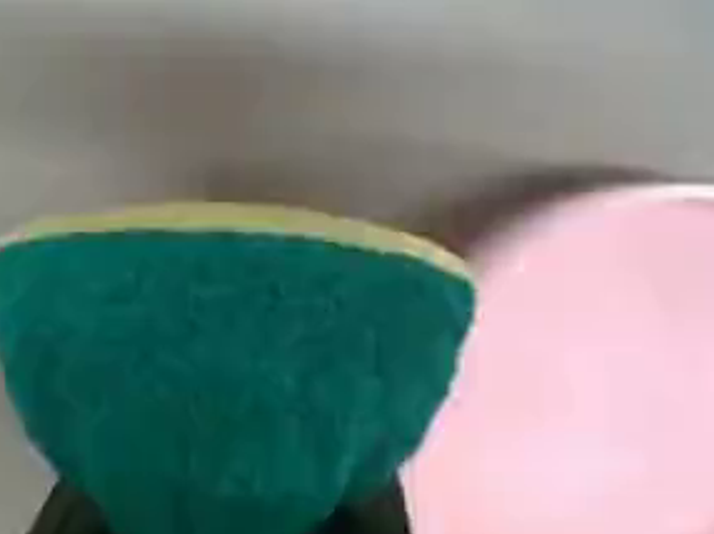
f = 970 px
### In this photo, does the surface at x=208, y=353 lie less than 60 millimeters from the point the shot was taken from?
No.

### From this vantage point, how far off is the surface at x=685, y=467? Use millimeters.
Roughly 288 millimeters.

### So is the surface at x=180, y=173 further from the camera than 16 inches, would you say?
No.

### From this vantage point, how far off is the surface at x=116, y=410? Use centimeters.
Roughly 11.8 centimeters.

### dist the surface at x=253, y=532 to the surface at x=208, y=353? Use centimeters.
Roughly 2.4 centimeters.

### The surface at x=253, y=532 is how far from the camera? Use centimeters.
Roughly 12.4 centimeters.

